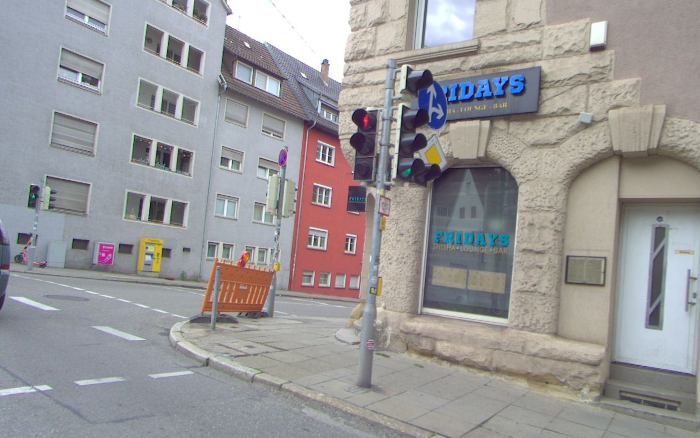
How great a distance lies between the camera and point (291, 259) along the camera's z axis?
105 feet

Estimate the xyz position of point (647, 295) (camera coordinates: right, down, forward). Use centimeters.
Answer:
(384, 94, 572)

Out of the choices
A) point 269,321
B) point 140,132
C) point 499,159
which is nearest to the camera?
point 499,159

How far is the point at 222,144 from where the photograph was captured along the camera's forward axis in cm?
2846

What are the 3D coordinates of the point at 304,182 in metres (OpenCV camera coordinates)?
(-3.05, -2.37, 32.86)

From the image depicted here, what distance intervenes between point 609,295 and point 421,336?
8.59 feet

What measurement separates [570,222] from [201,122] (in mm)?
24429

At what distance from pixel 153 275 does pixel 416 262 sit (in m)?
20.5

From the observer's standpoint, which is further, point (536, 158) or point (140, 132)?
point (140, 132)

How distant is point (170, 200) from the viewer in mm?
25828

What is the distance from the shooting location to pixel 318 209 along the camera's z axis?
3389 centimetres

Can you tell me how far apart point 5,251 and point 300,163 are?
85.7ft

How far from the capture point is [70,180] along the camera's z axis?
2225cm

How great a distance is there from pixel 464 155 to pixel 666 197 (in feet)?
8.76

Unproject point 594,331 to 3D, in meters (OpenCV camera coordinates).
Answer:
(3.09, 1.36, 5.64)

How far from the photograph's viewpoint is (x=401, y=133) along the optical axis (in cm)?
526

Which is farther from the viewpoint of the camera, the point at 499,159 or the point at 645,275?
the point at 499,159

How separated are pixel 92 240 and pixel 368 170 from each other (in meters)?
21.2

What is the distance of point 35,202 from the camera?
18915mm

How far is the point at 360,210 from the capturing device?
951cm

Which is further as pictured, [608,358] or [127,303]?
[127,303]

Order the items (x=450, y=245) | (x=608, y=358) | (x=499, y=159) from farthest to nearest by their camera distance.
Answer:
(x=450, y=245) → (x=499, y=159) → (x=608, y=358)

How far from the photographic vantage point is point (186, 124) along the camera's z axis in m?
26.6
